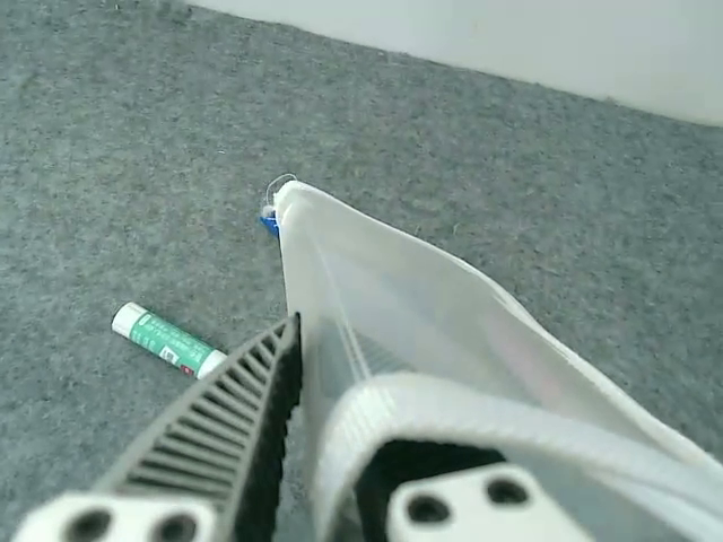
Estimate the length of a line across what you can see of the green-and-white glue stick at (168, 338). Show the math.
Actual size: about 2.1 cm
Edges: (158, 357), (175, 327)
Size in pixels = sqrt((175 - 158)^2 + (357 - 327)^2) = 34 px
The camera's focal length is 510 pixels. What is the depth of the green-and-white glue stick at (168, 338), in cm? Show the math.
Depth = focal length * actual size / size in pixels = 510 * 2.1 / 34 = 31.5 cm
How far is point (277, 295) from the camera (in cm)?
34.8
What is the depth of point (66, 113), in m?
0.391
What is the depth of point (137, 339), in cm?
31.4
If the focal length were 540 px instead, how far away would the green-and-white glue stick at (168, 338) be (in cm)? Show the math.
Depth = focal length * actual size / size in pixels = 540 * 2.1 / 34 = 33.4 cm
